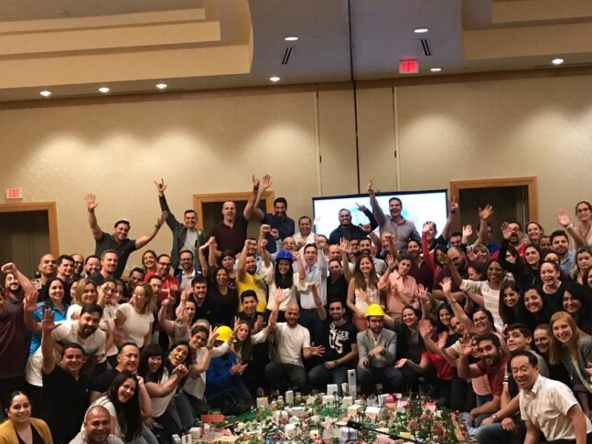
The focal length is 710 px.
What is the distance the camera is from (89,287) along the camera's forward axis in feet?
17.8

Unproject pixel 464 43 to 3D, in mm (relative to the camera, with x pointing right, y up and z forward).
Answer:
(2274, 2408, 9624)

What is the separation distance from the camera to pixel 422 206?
1021cm

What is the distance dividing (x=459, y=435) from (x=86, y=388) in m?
2.95

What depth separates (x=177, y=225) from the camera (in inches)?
369

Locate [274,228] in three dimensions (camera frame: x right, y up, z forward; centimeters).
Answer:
(-27, -9, 914)

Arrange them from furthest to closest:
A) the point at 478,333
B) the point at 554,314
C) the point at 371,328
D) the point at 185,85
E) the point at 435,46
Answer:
the point at 185,85, the point at 435,46, the point at 371,328, the point at 478,333, the point at 554,314

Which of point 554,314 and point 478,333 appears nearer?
point 554,314

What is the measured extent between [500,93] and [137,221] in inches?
233

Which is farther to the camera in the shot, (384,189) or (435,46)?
(384,189)

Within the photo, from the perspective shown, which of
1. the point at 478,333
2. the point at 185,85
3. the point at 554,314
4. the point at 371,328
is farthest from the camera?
the point at 185,85

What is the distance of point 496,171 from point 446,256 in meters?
4.28

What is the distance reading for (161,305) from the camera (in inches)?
260

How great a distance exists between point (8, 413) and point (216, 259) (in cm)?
357

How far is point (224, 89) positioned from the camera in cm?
1105

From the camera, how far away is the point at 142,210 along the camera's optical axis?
36.7ft

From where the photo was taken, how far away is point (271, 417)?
627cm

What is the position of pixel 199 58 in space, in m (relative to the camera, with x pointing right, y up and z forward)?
(-1.34, 2.28, 10.05)

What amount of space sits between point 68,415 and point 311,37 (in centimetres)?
517

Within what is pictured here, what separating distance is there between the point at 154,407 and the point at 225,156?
602cm

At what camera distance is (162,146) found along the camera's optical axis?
11.2 meters

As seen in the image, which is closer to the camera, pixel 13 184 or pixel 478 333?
pixel 478 333

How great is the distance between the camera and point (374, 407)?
6.20 metres
